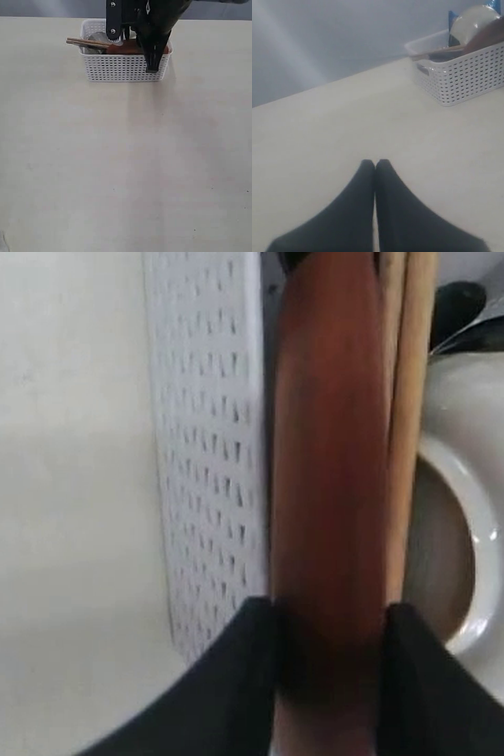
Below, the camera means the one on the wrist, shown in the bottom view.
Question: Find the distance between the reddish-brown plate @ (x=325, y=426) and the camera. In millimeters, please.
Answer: 98 mm.

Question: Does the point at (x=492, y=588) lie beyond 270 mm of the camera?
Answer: No.

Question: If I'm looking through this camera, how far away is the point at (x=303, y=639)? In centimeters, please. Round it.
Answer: 10 cm.

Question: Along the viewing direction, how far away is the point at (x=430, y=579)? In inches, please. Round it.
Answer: 6 in.

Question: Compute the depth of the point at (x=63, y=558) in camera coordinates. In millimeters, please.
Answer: 219 mm.

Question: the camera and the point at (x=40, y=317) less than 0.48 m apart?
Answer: Yes.

